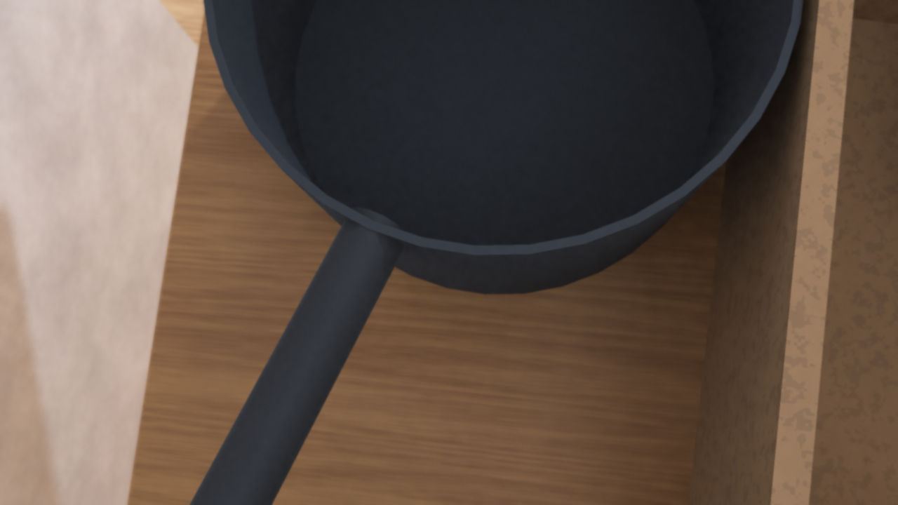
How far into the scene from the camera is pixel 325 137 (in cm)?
41.8

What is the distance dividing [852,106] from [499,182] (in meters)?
0.157

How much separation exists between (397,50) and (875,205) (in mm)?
220

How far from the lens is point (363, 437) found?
1.305ft

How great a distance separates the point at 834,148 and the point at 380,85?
20.7cm

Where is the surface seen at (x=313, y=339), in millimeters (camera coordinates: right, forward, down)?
(-41, 283, 26)

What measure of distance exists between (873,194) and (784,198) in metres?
0.122

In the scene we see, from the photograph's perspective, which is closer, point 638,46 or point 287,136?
point 287,136

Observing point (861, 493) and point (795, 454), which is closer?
point (795, 454)

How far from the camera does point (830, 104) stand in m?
0.288

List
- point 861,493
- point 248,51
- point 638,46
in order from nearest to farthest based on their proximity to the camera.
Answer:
point 248,51 < point 861,493 < point 638,46

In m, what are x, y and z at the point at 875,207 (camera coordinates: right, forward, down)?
(0.182, 0.398, -0.019)

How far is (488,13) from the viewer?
424 millimetres

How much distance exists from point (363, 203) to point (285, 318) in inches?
2.40

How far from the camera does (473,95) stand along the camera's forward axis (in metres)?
0.417

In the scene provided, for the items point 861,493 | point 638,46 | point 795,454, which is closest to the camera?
point 795,454

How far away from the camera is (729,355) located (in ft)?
1.139

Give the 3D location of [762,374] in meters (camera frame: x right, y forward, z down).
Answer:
(0.100, 0.297, 0.039)

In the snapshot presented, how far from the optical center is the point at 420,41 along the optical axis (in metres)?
0.424

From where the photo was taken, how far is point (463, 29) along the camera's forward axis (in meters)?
0.423

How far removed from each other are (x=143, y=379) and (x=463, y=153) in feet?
1.869

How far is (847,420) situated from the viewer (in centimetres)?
38.3
